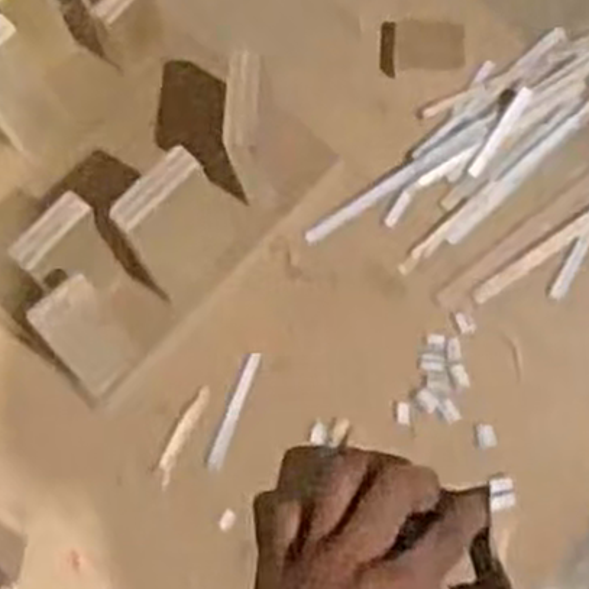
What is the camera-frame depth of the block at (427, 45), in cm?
61.7
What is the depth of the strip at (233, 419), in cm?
56.2
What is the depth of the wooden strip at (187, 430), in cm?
55.5
